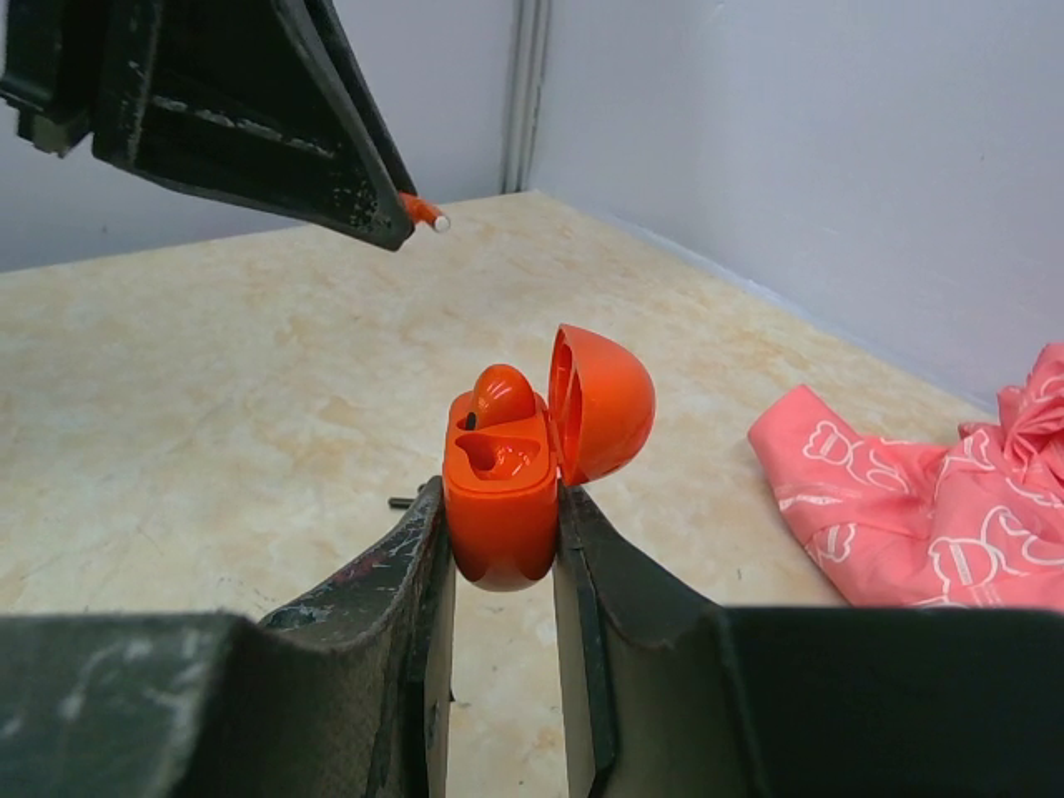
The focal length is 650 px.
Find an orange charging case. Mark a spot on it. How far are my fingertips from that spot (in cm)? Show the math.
Where the fingertips would meet: at (515, 493), depth ≈ 14.9 cm
Orange charging case: at (592, 423), depth ≈ 10.8 cm
Forward = object depth − fingertip depth = 10.8 − 14.9 = -4.1 cm
Right of the fingertips ≈ 1.4 cm
Down from the fingertips ≈ -1.7 cm
Distance = √(forward² + right² + down²) = √((-4.1)² + 1.4² + (-1.7)²) = 4.7 cm
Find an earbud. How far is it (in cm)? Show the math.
Position in the image: (504, 398)
Edge pixels: (470, 400), (530, 387)
Size in the image = √((530 − 470)² + (400 − 387)²) = 61 px
Real size ≈ 1.3 cm
Depth = focal length × real size ÷ size in the image = 650 × 1.3 ÷ 61 = 13.9 cm
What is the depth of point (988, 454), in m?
0.360
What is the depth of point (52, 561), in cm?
32.5
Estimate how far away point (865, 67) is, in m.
0.561
